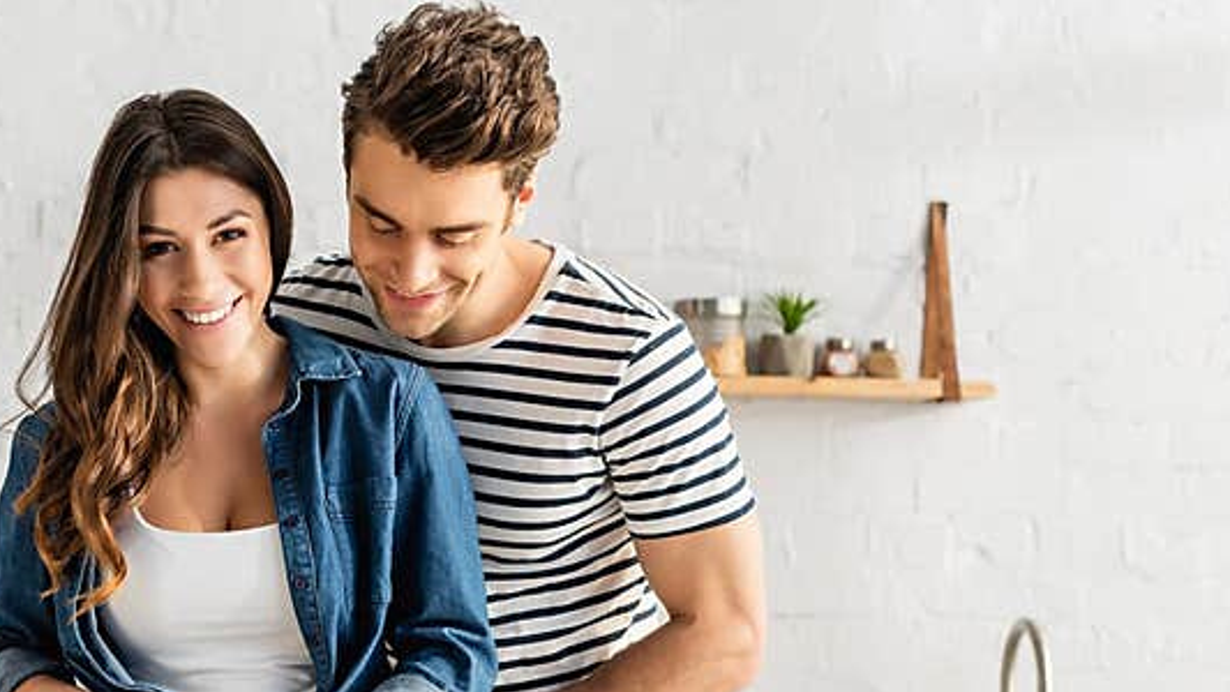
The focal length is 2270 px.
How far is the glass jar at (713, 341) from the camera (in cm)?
384.0
